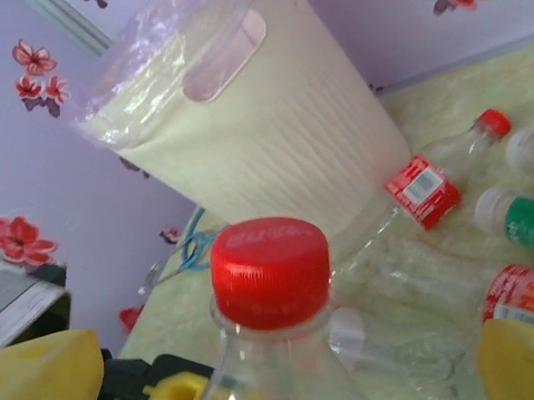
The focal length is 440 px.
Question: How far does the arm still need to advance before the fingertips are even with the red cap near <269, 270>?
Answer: I'd say 0.9 centimeters.

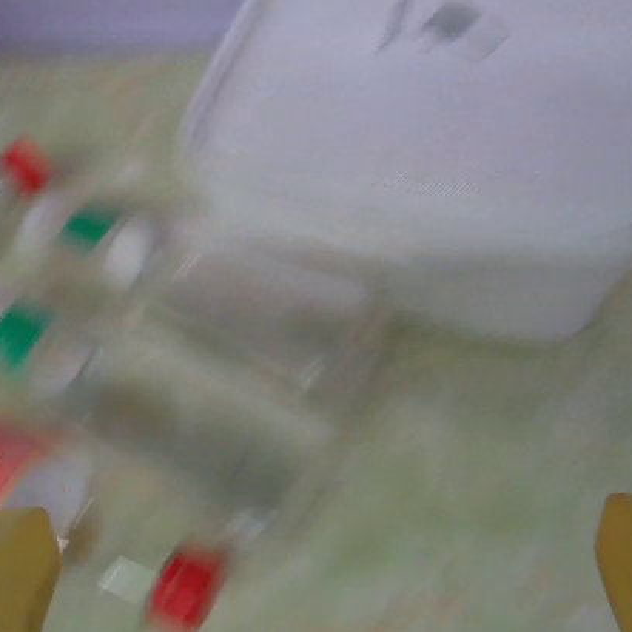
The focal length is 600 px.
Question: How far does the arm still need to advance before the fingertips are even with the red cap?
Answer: I'd say 9.0 centimeters.

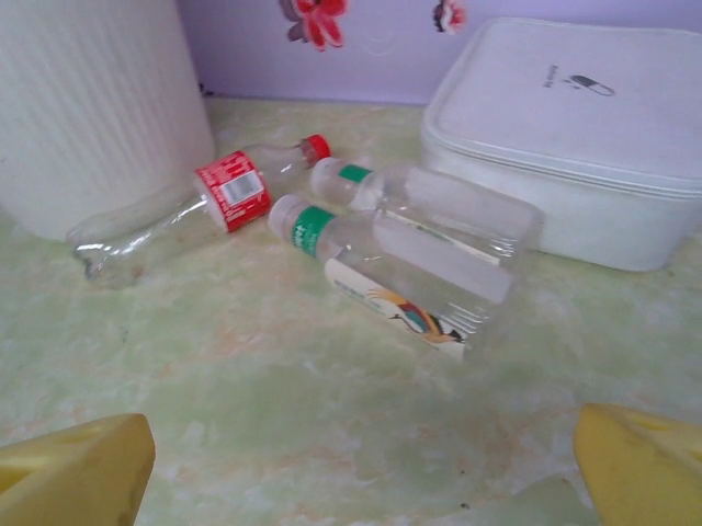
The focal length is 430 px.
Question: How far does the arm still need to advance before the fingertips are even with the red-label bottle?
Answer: I'd say 28.5 centimeters.

